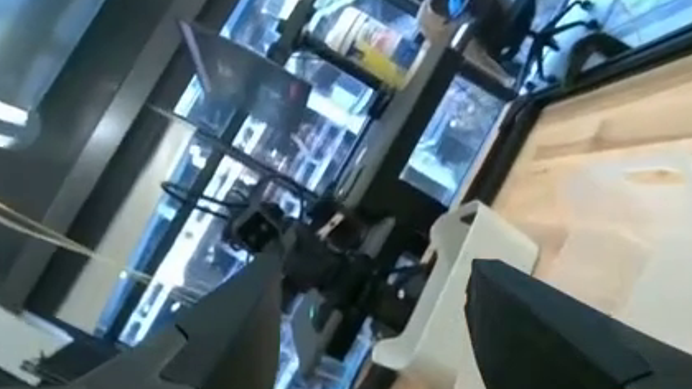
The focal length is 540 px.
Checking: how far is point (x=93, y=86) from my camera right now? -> 337 centimeters
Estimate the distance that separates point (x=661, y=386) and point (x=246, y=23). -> 384 centimeters
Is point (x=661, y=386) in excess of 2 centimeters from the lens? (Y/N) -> Y
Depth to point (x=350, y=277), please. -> 76 centimeters
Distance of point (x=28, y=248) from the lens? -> 337 centimeters
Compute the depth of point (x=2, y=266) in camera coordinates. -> 335 centimeters
